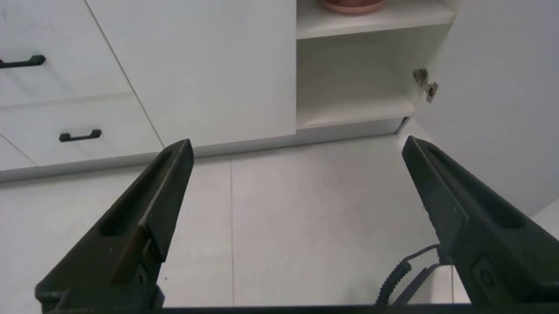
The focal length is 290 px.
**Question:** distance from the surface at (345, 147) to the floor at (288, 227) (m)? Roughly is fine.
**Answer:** 0.33 meters

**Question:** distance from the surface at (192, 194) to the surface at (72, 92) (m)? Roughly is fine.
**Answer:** 0.38 meters

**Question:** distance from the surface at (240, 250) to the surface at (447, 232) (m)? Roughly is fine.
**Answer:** 0.68 meters

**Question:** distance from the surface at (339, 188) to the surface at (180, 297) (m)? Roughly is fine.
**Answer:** 0.50 meters

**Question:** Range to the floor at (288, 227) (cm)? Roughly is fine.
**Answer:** 77 centimeters

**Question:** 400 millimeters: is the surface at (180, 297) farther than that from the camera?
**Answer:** yes

